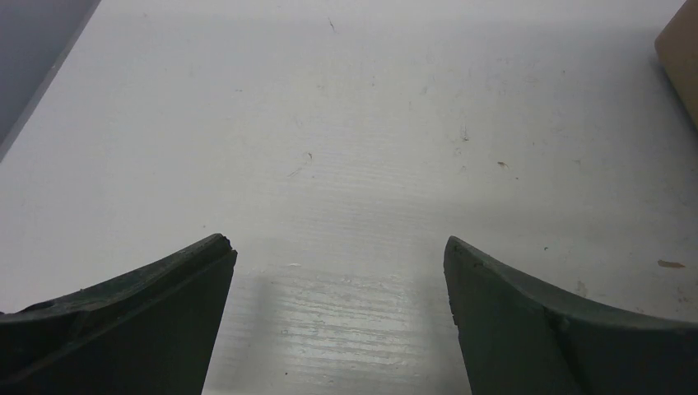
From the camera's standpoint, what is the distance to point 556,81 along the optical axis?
9.09 inches

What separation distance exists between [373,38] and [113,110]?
182 mm

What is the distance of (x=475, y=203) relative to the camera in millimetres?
194

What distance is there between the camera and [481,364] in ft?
0.36

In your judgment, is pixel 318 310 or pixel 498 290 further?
pixel 318 310

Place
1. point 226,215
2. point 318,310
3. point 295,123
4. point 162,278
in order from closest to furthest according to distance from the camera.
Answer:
point 162,278
point 318,310
point 226,215
point 295,123

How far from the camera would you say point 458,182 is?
0.657 feet

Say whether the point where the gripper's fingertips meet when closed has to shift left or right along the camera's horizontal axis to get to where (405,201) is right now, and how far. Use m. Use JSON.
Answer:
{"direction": "right", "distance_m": 0.037}

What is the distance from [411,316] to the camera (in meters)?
0.17

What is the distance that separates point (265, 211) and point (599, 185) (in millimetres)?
186

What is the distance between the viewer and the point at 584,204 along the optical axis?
0.630ft

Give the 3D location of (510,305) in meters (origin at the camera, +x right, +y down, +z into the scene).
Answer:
(0.042, 0.027, 0.091)

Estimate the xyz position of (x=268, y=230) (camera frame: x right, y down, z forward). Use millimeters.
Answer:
(-42, 15, 191)

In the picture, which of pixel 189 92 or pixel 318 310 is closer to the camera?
pixel 318 310

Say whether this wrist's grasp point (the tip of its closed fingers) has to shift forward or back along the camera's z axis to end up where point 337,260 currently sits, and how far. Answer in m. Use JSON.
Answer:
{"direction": "forward", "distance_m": 0.033}

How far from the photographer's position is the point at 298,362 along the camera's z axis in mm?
161

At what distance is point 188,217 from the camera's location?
19.4 centimetres

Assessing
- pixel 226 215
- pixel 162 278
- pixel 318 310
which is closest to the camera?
pixel 162 278

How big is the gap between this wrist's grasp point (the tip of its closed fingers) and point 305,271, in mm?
39

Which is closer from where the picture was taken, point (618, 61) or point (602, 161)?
point (602, 161)

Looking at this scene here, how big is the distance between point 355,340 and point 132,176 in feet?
0.52

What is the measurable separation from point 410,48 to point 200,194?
170 mm

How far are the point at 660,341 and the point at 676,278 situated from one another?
172 millimetres

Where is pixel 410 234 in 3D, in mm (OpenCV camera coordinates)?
(33, 17, 187)

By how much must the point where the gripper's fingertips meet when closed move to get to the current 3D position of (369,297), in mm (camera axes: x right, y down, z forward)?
(16, 30, 24)

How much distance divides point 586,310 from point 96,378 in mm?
100

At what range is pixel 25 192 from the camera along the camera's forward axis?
20.3cm
